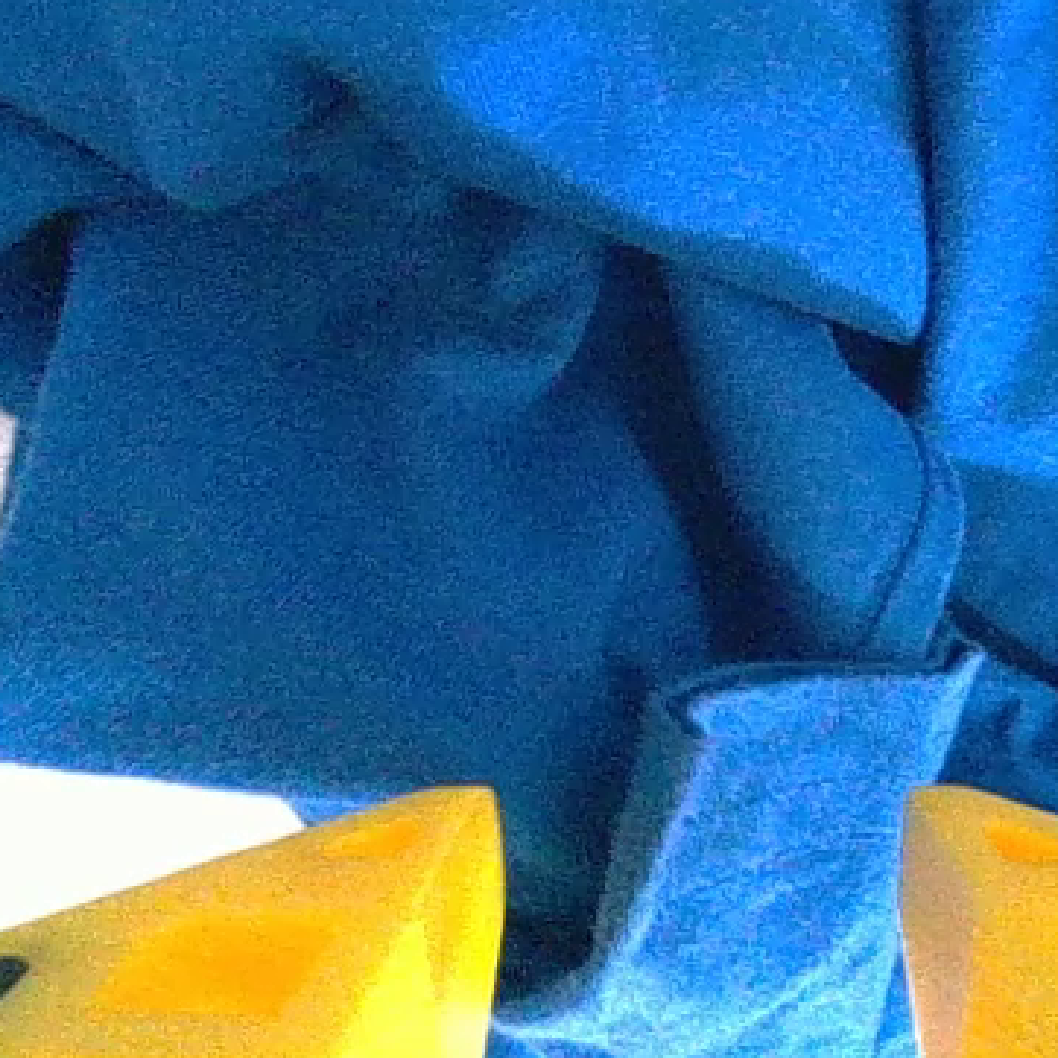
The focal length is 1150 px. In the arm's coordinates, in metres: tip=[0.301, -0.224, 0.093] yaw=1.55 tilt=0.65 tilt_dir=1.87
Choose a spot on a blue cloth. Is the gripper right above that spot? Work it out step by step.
Blue cloth: at (699, 284)
Going straight down, the gripper lands at: (524, 701)
Offset right in the picture ≈ 0.025 m
Offset up in the picture ≈ 0.041 m
Picture right, in the arm's axes = (cos(yaw), sin(yaw)) = (cos(1.55), sin(1.55)) = (0.021, 1.000)
Picture up, in the arm's axes = (-sin(yaw), cos(yaw)) = (-1.000, 0.021)
Move = offset right * picture right + offset up * picture up = 0.025 * (0.021, 1.000) + 0.041 * (-1.000, 0.021) = (-0.040, 0.026) m
New position = tip + move = (0.301, -0.224) + (-0.040, 0.026) = (0.261, -0.198) m
Distance to move = sqrt((-0.040)^2 + 0.026^2) = 0.048 m
Lined up (within 0.02 m)? 0.048 >= 0.02, so no
